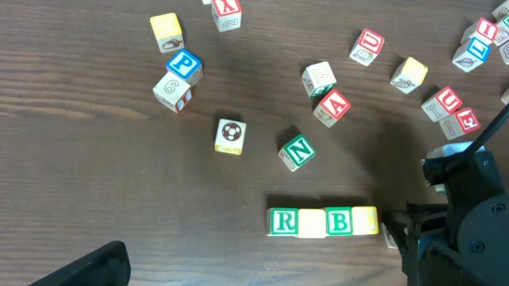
the yellow-faced block at (x=365, y=217) lateral side relative to the gripper:
right
the blue-bordered cube at (x=183, y=64) lateral side relative to the gripper:
left
the yellow-faced block at (x=365, y=217) axial distance ahead of gripper:
0.196 meters
